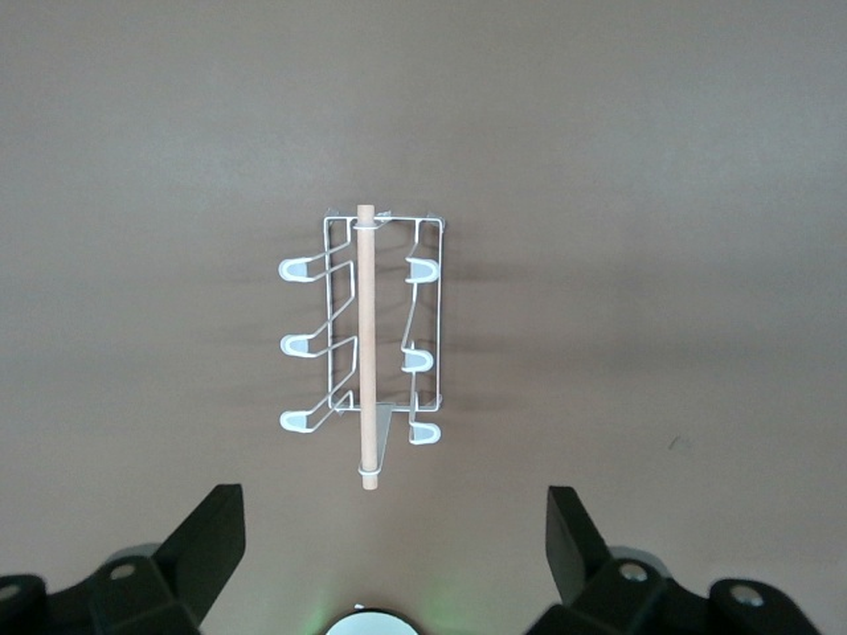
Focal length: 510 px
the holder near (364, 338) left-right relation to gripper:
left
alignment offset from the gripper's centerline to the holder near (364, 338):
0.042 meters left, 0.027 meters up
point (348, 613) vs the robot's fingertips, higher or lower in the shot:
lower
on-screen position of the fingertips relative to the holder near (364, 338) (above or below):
below
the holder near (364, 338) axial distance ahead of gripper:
0.265 meters
